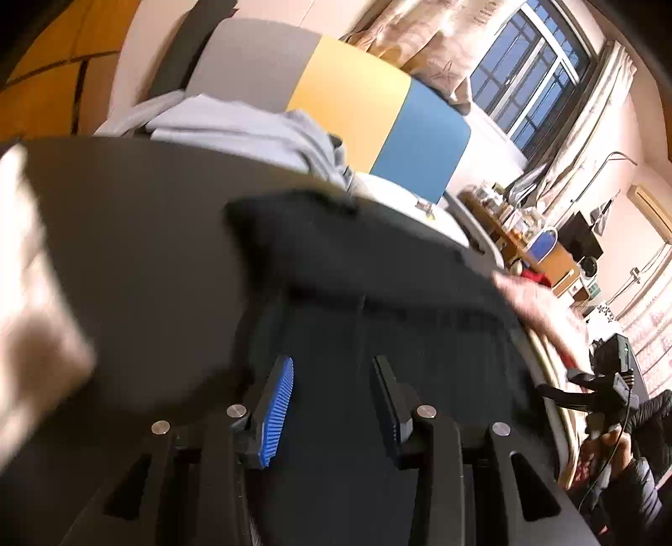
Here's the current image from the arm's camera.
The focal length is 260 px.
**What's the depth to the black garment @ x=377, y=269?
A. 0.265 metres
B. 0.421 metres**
A

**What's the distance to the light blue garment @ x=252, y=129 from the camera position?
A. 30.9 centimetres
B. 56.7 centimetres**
B

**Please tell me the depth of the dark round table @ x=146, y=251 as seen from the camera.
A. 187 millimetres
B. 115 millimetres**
A

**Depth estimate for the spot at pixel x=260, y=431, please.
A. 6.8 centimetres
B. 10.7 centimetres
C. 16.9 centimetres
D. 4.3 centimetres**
A

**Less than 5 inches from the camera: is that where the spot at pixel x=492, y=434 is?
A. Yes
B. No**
A

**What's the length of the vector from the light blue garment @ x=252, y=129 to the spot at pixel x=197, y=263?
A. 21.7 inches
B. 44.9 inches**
A

